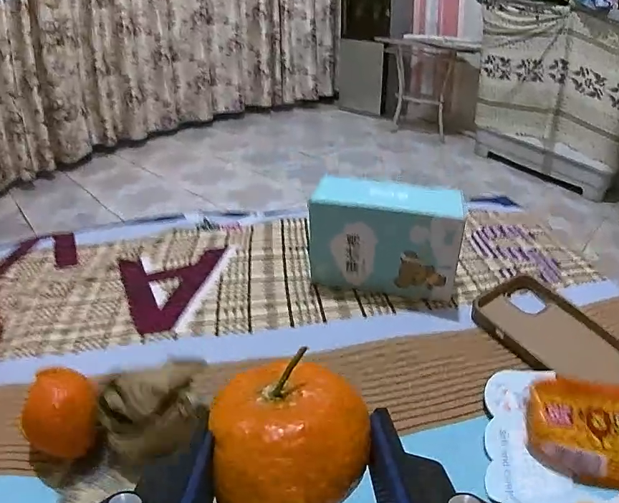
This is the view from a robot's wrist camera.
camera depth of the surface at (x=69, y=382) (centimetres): 19.1
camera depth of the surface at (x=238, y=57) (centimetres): 251.9
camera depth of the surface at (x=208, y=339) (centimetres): 28.0
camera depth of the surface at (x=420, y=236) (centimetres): 29.9
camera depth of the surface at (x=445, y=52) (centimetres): 237.2
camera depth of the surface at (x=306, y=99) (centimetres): 293.5
